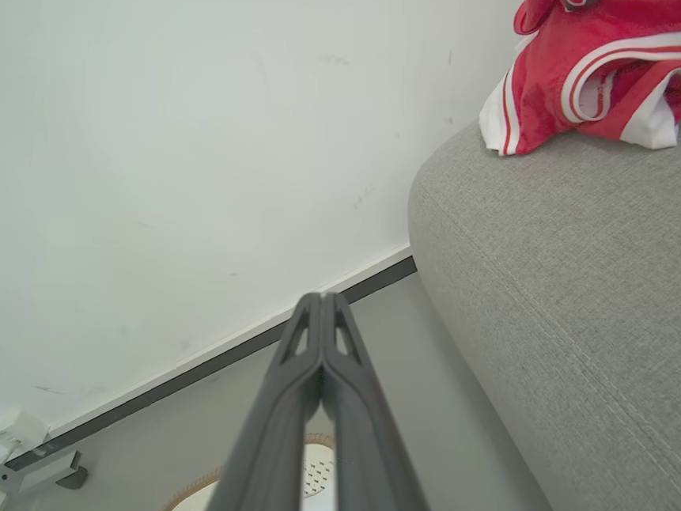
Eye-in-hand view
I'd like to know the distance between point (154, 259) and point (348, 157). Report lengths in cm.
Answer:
41.0 cm
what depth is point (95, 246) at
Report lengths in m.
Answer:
0.692 m
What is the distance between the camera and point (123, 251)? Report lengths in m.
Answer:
0.705 m
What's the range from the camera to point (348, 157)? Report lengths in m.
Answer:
0.682 m
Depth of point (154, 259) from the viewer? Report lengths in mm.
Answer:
724 mm
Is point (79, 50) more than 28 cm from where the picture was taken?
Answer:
yes
